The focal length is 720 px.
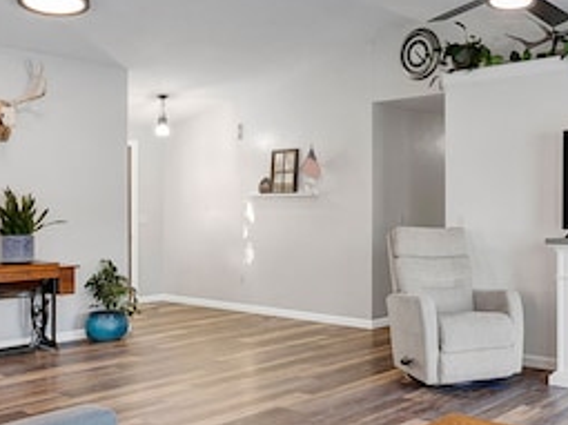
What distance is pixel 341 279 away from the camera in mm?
7239

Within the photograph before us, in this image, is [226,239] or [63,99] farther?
[226,239]

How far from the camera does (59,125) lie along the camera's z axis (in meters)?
6.80

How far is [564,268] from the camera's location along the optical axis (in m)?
4.49

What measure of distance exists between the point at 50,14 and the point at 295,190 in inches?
116

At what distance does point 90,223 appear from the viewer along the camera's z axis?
7.04 metres

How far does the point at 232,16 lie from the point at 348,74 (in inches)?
57.1

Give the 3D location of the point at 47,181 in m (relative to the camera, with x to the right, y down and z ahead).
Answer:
(-1.93, -0.27, 6.77)

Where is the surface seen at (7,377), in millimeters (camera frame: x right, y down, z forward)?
(-1834, 1137, 5599)

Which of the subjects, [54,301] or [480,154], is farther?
[54,301]

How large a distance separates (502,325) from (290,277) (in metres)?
3.43

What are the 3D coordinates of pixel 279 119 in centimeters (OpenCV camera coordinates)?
(-1, -101, 790)

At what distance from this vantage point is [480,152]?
538 centimetres

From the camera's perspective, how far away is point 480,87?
5364 mm

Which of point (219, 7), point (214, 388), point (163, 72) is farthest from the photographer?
point (163, 72)

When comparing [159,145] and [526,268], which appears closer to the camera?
[526,268]

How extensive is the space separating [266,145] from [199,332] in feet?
7.10

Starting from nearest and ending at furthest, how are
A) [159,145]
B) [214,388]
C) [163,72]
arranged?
[214,388] → [163,72] → [159,145]

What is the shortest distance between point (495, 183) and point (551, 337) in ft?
4.03

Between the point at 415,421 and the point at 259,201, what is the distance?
4.52m

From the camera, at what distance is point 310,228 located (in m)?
7.58

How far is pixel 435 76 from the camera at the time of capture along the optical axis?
20.6 ft

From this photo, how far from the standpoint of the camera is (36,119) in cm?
668
